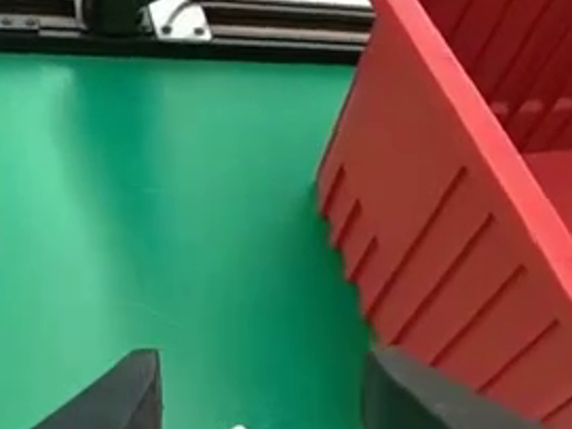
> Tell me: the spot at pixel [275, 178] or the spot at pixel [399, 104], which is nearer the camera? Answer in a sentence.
The spot at pixel [399, 104] is closer.
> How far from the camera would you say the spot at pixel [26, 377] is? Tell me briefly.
40.3 cm or so.
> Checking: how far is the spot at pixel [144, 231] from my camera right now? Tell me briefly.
About 50.2 cm.
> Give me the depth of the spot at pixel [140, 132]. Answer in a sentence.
I'd estimate 56.6 cm.
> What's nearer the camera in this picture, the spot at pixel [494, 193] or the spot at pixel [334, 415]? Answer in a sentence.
It's the spot at pixel [494, 193].
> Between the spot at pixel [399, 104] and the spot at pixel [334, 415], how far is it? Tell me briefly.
roughly 20.3 cm
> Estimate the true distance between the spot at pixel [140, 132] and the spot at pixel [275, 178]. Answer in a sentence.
They're about 11.9 cm apart.
